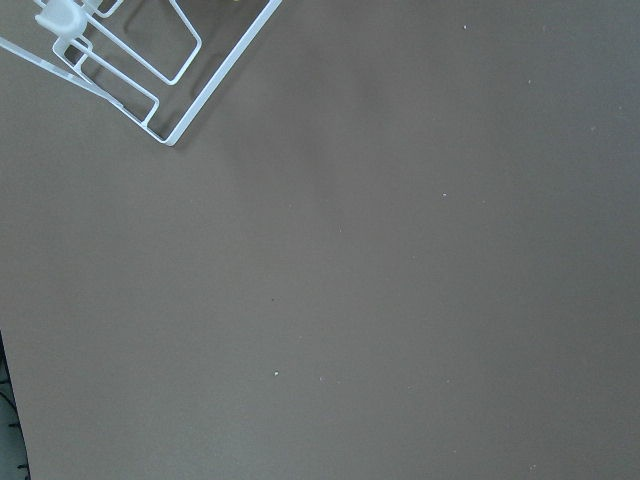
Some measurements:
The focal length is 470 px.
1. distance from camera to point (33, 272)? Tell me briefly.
Somewhere near 0.412m.
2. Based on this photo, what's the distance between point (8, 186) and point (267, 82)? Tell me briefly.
Best guess: 0.249m.
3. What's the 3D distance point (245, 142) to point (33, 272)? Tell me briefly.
Best guess: 0.223m.
